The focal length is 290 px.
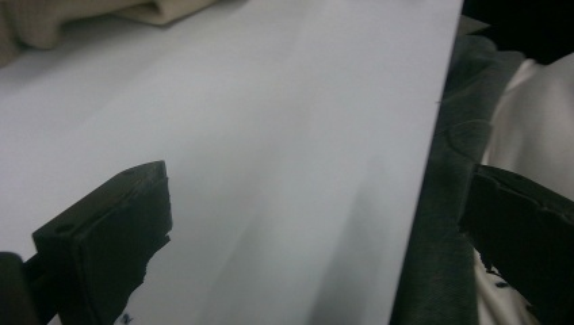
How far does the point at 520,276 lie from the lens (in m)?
0.070

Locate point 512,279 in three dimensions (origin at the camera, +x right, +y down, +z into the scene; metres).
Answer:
(0.056, 0.029, 0.072)

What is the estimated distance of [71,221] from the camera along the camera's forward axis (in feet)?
0.189

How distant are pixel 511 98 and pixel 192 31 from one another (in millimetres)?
243

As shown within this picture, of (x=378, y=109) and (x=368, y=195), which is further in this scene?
(x=378, y=109)

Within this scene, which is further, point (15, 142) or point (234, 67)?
point (234, 67)

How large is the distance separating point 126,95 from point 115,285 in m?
0.139

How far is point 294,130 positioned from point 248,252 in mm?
75

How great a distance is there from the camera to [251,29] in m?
0.219

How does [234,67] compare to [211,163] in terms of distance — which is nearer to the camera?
[211,163]

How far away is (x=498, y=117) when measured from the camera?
0.707ft

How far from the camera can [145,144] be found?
0.157m

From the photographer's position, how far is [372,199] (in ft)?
0.514

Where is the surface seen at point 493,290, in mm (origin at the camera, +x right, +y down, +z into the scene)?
(117, 73, 166)

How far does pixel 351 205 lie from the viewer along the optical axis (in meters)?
0.153

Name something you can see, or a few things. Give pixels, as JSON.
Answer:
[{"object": "cloth", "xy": [88, 6]}]

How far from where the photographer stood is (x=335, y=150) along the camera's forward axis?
0.557 ft

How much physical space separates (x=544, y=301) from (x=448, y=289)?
99 mm
